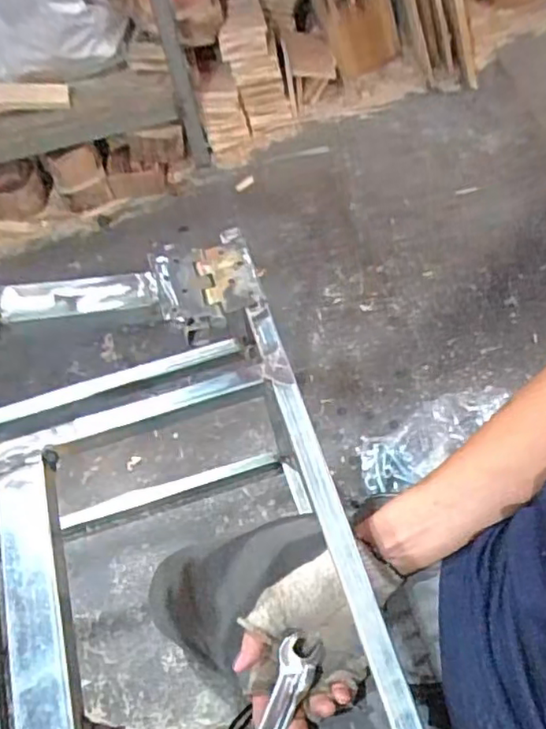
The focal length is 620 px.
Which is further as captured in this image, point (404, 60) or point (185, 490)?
point (404, 60)

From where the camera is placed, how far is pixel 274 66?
1292mm

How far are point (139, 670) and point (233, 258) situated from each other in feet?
1.668

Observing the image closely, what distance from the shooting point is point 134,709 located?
69.3 centimetres

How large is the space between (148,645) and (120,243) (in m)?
0.760

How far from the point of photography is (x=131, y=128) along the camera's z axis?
1.264m

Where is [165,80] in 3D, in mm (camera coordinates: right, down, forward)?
(-177, -455, 1249)

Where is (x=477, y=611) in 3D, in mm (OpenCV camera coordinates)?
(147, 176, 407)

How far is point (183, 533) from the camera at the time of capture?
0.846 meters

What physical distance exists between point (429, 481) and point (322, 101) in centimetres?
100.3

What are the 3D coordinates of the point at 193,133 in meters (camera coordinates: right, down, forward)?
(-0.136, -0.385, 1.277)

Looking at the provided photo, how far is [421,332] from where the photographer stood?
38.61 inches

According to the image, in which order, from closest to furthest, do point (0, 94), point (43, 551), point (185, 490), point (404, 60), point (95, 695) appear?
point (43, 551), point (95, 695), point (185, 490), point (0, 94), point (404, 60)

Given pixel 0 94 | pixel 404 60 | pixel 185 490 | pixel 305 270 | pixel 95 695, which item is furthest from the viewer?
pixel 404 60

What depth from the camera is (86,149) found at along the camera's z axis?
1270 millimetres

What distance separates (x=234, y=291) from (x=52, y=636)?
31.7cm

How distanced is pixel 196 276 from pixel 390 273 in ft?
1.784

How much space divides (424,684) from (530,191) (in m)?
0.899

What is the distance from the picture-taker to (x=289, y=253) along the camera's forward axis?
1123 millimetres

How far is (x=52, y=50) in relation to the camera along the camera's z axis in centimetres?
121.5

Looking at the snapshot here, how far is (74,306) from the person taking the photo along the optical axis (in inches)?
21.54
